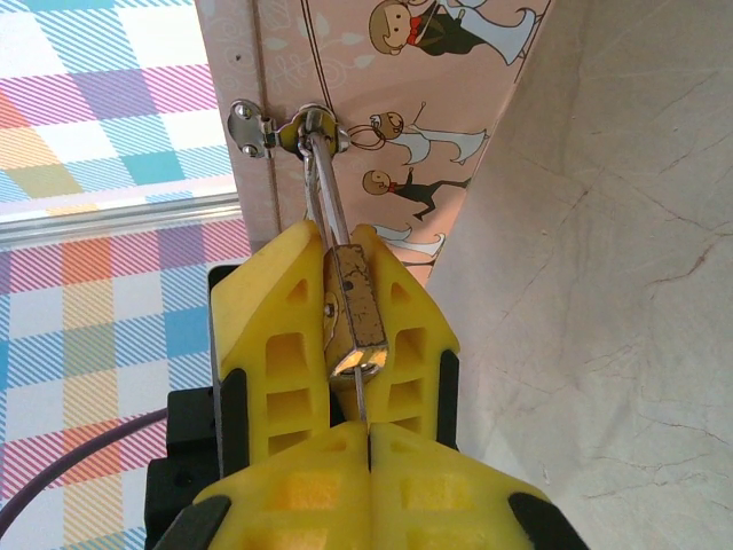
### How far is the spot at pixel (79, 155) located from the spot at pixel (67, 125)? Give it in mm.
about 68 mm

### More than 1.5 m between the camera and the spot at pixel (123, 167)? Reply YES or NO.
NO

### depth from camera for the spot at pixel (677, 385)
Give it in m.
about 0.153 m

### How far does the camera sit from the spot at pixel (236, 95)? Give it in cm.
about 13.1 cm

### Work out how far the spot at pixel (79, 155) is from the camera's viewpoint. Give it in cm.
about 71.5 cm

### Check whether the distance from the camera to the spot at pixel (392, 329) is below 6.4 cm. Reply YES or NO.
NO

